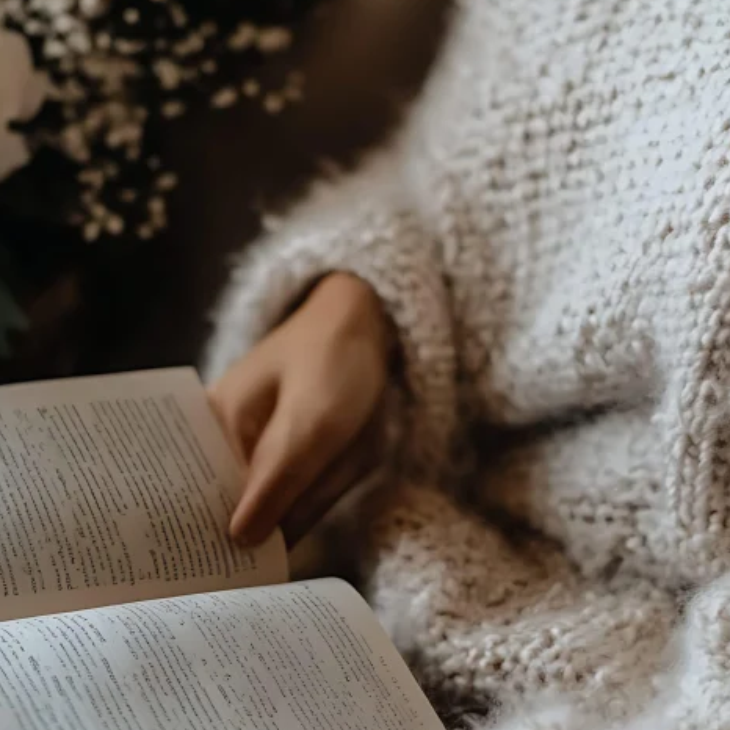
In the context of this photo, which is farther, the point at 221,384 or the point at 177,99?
the point at 177,99

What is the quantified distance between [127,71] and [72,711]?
0.54 m

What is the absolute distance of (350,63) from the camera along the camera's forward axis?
1.07 m

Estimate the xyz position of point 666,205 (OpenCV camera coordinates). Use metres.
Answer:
(0.16, -0.08, 0.72)

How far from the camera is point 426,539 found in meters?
0.78

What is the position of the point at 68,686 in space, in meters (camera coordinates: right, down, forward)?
(-0.13, 0.14, 0.58)

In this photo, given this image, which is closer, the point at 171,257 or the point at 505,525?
the point at 505,525

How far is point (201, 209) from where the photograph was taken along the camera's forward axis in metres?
1.14

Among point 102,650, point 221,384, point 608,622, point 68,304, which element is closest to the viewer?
point 102,650

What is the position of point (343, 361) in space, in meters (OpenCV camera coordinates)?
(-0.01, 0.00, 0.80)

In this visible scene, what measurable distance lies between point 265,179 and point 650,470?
0.50 m

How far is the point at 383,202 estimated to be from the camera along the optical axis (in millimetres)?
881

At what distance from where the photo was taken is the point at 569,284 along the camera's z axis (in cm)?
79

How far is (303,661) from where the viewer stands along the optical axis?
653mm

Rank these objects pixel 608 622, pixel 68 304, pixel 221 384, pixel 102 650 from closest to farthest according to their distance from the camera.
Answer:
pixel 102 650 < pixel 608 622 < pixel 221 384 < pixel 68 304

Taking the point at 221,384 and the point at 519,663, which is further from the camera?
the point at 221,384

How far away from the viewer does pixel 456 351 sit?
0.86 m

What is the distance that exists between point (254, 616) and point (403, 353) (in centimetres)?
23

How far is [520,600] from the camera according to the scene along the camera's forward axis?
761 millimetres

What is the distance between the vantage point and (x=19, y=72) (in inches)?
33.7

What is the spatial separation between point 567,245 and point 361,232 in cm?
13

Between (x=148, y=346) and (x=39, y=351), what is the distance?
15cm

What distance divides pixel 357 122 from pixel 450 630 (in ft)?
1.62
